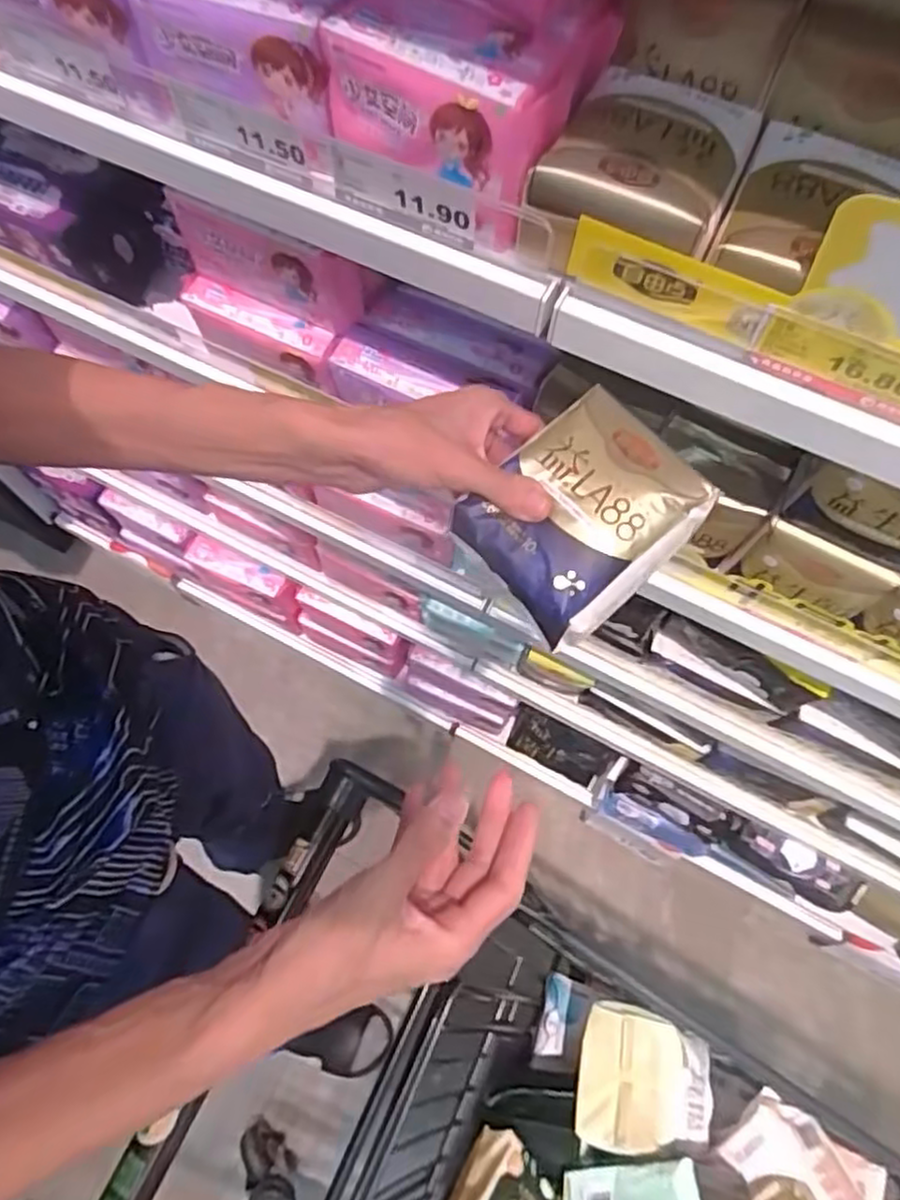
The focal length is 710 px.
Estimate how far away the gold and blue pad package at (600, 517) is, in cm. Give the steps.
Opposite edges: (506, 588), (668, 446)
Real size: about 11.8 cm
Size in the image = sqrt((668 - 506)^2 + (588 - 446)^2) = 215 px
Distance from the camera = focal length * real size / size in the image = 710 * 11.8 / 215 = 39.0 cm
